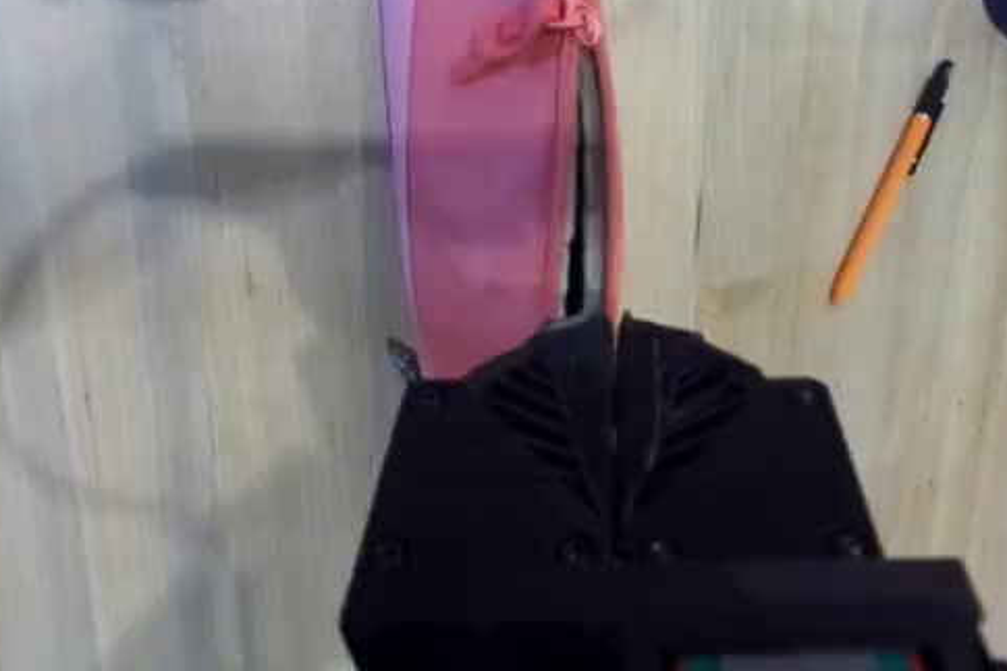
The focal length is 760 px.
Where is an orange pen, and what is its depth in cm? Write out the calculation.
Pixel: (885, 185)
Opposite edges: (837, 304), (949, 61)
Span in pixels = √((949 − 837)² + (304 − 61)²) = 268 px
Real span ≈ 14.7 cm
Depth = focal length × real span / span in pixels = 760 × 14.7 / 268 = 41.7 cm
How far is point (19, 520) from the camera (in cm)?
30.8
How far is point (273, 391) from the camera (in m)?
0.332
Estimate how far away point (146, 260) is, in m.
0.304
